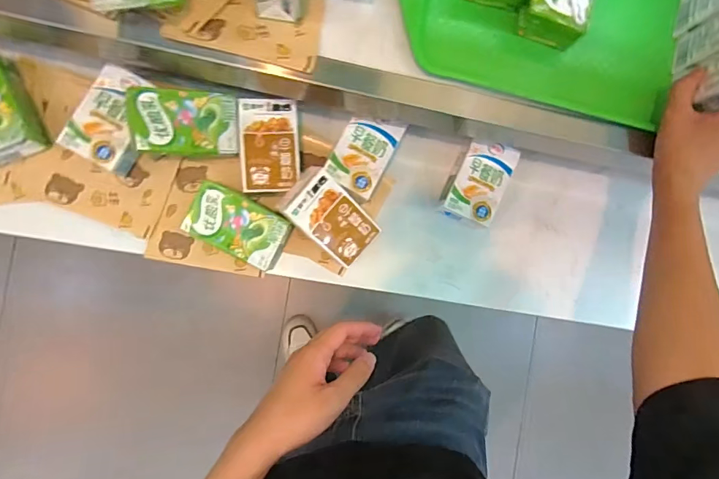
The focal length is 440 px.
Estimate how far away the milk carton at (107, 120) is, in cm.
50.3
